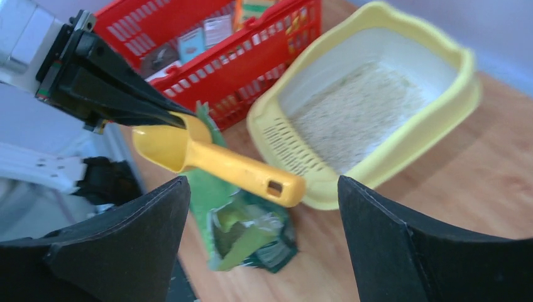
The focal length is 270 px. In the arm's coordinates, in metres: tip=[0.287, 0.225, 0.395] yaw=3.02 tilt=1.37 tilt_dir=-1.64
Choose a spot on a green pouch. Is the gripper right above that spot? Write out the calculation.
Green pouch: pixel (245, 224)
Spot straight below the gripper: (278, 209)
Gap right in the image ≈ -0.068 m
Gap up in the image ≈ 0.016 m (measured parallel to the ground, though from here the point appears below the landing spot)
Image right, in the arm's axes = (cos(yaw), sin(yaw)) = (cos(3.02), sin(3.02)) = (-0.993, 0.121)
Image up, in the arm's axes = (-sin(yaw), cos(yaw)) = (-0.121, -0.993)
Move = gap right · image right + gap up · image up = -0.068 · (-0.993, 0.121) + 0.016 · (-0.121, -0.993) = (0.066, -0.024) m
Goal = tip + move = (0.287, 0.225) + (0.066, -0.024) = (0.353, 0.201) m
Distance to move = √(0.066² + (-0.024)²) = 0.070 m
Lined up (within 0.02 m)? 0.070 ≥ 0.02, so no
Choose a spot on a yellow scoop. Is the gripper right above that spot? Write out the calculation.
Yellow scoop: pixel (176, 148)
Spot straight below the gripper: (278, 209)
Gap right in the image ≈ -0.117 m
Gap up in the image ≈ 0.083 m
Image right, in the arm's axes = (cos(yaw), sin(yaw)) = (cos(3.02), sin(3.02)) = (-0.993, 0.121)
Image up, in the arm's axes = (-sin(yaw), cos(yaw)) = (-0.121, -0.993)
Move = gap right · image right + gap up · image up = -0.117 · (-0.993, 0.121) + 0.083 · (-0.121, -0.993) = (0.106, -0.097) m
Goal = tip + move = (0.287, 0.225) + (0.106, -0.097) = (0.393, 0.128) m
Distance to move = √(0.106² + (-0.097)²) = 0.144 m
Lined up (within 0.02 m)? 0.144 ≥ 0.02, so no
